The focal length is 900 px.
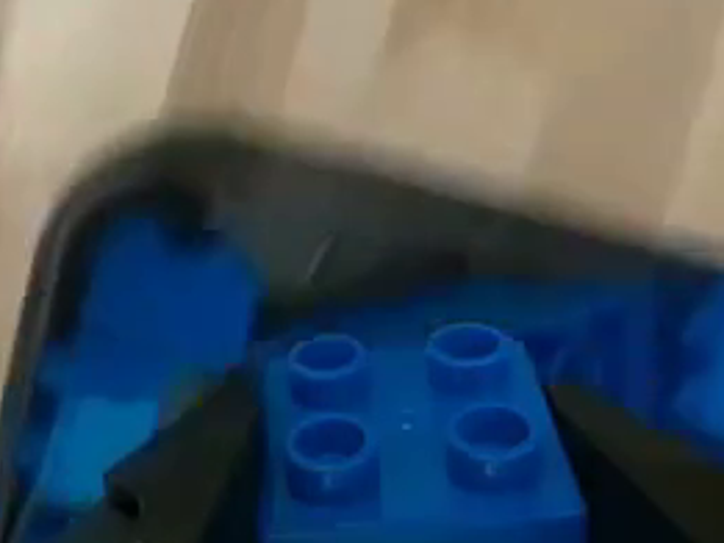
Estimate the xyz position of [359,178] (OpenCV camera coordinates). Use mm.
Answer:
(-1, -23, 220)

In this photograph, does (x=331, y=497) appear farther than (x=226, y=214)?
No

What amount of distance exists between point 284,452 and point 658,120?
0.639ft

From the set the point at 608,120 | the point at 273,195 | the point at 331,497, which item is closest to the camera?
the point at 331,497

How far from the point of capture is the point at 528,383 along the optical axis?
0.103 metres

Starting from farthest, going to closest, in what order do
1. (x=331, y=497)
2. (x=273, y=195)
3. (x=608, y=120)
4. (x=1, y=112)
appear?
(x=608, y=120) → (x=273, y=195) → (x=1, y=112) → (x=331, y=497)

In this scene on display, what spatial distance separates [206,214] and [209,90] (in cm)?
2.9

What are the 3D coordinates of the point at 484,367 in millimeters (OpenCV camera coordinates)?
(13, 10, 100)

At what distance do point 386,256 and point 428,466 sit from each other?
0.135m

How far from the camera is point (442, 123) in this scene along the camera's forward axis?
0.227 meters

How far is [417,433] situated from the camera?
0.310 ft

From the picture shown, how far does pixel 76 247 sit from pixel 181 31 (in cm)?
5.4

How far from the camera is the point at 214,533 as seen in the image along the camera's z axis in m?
0.068

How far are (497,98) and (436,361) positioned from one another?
14.5 centimetres

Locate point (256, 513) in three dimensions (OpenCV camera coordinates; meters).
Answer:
(-0.011, 0.024, 0.089)

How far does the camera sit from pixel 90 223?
0.634 feet

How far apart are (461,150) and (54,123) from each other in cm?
10.0

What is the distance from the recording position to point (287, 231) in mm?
212

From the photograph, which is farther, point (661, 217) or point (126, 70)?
point (661, 217)

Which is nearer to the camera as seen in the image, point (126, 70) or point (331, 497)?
point (331, 497)

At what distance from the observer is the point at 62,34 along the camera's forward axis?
0.189 metres

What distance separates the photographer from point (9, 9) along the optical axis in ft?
0.606

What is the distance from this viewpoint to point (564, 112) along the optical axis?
24.1 cm
